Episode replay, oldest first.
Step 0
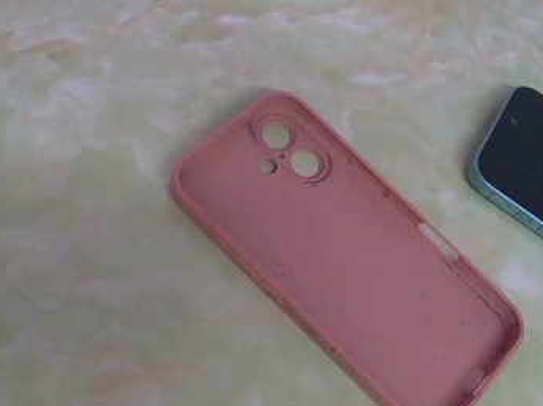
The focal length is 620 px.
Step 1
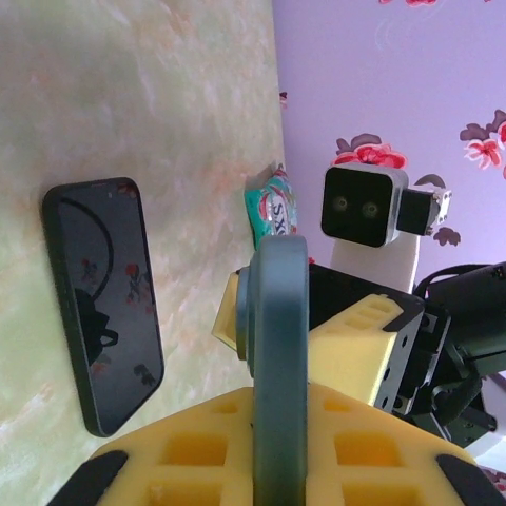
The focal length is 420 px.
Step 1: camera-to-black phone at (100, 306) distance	239 mm.
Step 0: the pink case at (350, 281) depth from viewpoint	251 mm.
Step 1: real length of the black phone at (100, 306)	151 mm.
